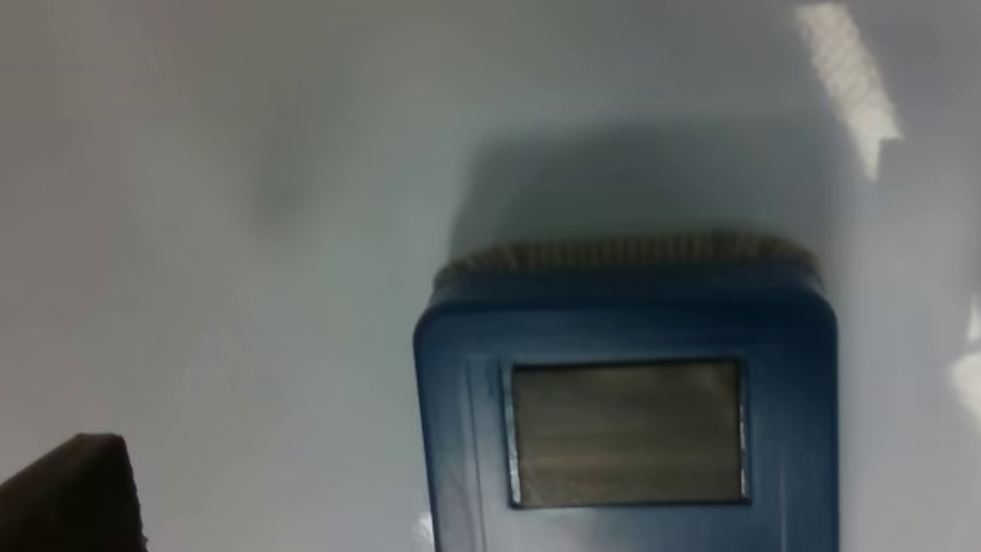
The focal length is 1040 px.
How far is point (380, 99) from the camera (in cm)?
15.6
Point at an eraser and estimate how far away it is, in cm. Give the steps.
Pixel: (631, 453)
Edges: (429, 470), (835, 466)
Apparent size = √((835 − 429)² + (470 − 466)²) = 406 px
Actual size ≈ 5.5 cm
Depth = focal length × actual size / apparent size = 1040 × 5.5 / 406 = 14.1 cm
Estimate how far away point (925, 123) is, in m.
0.151
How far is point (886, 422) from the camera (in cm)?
16.3
